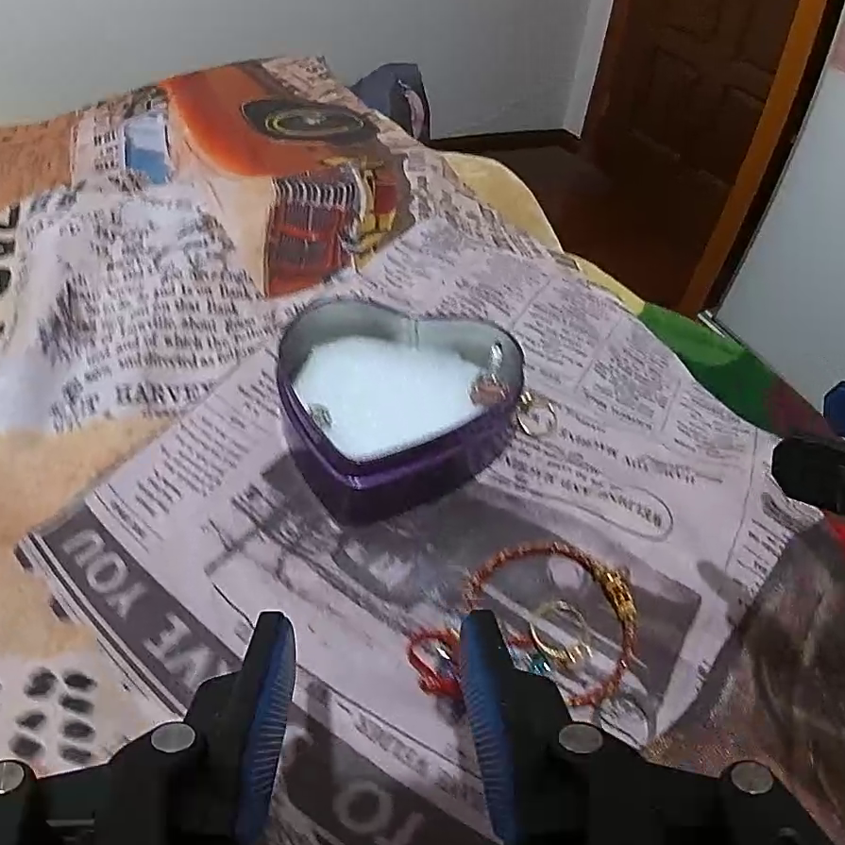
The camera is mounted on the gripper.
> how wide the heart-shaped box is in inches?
roughly 3.5 in
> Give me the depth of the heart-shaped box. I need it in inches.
Looks like 7.7 in.
